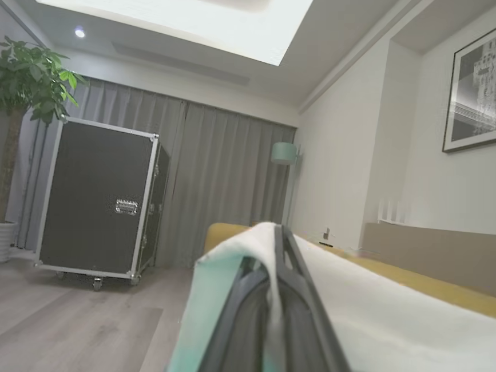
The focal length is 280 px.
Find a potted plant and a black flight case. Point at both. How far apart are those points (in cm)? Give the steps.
Potted plant: at (22, 79), depth ≈ 218.4 cm
Black flight case: at (98, 205), depth ≈ 215.2 cm
Difference in the image plane ≈ 124.5 cm
Depth difference = 218.4 - 215.2 = 3.2 cm
Straight-line distance = √(difference in the image plane² + depth difference²) = √(124.5² + 3.2²) = 124.5 cm
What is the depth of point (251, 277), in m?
0.078
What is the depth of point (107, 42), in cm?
292.3
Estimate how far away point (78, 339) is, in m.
1.441
